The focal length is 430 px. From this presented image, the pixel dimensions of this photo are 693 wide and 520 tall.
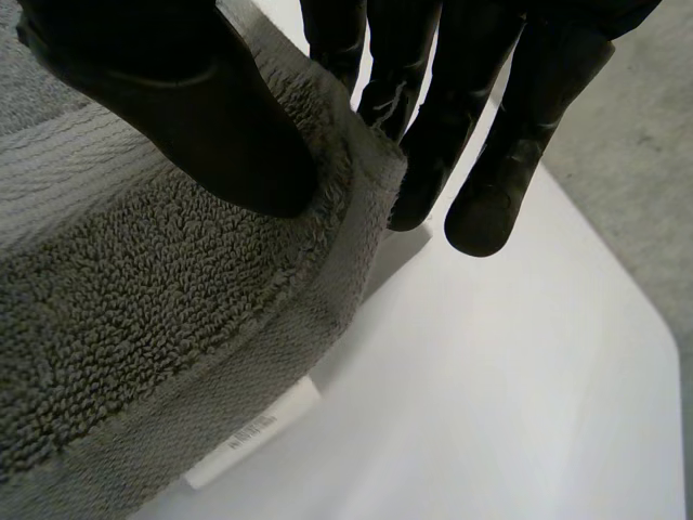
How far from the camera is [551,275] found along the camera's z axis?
0.398 metres

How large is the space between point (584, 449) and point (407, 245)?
0.184 m

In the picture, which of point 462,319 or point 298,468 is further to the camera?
point 462,319

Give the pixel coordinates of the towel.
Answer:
[129,325]

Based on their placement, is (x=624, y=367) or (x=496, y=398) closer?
(x=496, y=398)

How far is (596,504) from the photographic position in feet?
0.861

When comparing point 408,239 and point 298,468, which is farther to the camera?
point 408,239

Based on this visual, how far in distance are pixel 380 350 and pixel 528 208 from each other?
0.323 m

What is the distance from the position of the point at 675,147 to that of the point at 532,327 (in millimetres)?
349

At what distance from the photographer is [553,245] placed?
0.448 m

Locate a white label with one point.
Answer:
[255,430]

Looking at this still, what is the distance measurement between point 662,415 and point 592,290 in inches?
5.09

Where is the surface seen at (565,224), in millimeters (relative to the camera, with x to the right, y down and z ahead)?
(267, -38, 508)

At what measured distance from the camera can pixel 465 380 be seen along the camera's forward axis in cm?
24.3

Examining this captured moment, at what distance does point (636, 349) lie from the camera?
437mm

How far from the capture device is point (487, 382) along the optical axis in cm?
25.4

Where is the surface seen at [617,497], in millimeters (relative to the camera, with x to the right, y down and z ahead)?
(183, 161, 281)

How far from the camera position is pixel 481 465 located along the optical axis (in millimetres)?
221

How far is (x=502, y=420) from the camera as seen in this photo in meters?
0.247
